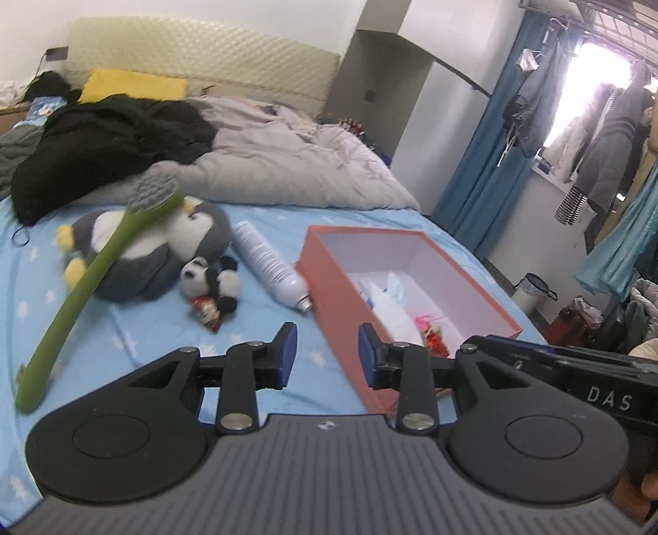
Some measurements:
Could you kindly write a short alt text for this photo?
A black gripper faces an unmade bed with plush toys, a green brush and an open box, with clothes hanging by a window.
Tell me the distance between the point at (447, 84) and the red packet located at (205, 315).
about 2.182 m
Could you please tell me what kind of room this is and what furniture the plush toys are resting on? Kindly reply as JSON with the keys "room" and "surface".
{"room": "bedroom", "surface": "bed"}
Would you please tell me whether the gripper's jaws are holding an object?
No, they are empty.
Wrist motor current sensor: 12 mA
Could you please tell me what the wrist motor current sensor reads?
It reads 12 mA.
